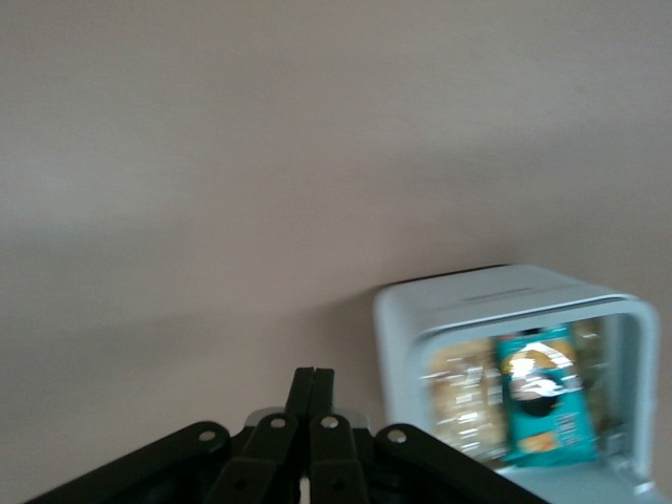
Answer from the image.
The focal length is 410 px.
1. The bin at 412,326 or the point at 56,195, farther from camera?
the point at 56,195
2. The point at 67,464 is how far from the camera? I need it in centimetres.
33.7cm
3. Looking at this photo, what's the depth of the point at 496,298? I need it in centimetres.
25.5cm
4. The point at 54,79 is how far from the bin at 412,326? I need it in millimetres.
295mm
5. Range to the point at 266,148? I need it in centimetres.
30.5cm
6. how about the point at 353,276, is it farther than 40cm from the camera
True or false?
false
